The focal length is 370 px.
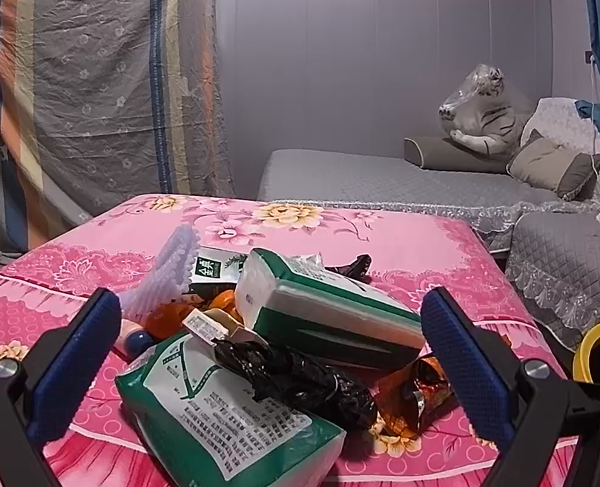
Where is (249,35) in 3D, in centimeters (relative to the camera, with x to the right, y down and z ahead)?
(-27.1, -114.5, 182.3)

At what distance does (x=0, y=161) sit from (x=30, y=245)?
1.554 ft

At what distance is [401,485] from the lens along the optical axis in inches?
8.13

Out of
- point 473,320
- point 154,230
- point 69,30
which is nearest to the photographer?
point 473,320

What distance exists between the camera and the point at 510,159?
6.180 ft

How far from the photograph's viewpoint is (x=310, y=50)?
1.881 metres

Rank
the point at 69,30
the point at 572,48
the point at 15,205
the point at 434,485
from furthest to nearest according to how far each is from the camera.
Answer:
the point at 572,48 > the point at 15,205 > the point at 69,30 > the point at 434,485

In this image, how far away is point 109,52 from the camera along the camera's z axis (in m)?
1.322

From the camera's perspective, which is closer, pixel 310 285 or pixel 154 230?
pixel 310 285

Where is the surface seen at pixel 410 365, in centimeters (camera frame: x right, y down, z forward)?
(8.3, 9.5, 26.4)

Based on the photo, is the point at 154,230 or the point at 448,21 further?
the point at 448,21

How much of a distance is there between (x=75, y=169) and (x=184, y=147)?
0.557m

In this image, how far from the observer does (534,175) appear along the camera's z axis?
5.298 ft

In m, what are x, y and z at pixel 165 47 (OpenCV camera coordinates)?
(-0.567, -0.817, 1.340)

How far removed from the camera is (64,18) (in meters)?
1.223

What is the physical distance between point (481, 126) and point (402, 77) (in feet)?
1.791

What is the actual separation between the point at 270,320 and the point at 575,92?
259.4 centimetres

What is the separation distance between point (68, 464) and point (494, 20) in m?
2.701

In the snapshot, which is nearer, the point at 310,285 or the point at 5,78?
the point at 310,285

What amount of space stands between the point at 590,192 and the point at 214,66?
6.129ft

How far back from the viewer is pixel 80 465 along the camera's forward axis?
193mm

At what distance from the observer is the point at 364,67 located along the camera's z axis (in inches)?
76.23

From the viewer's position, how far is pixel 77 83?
1354 millimetres
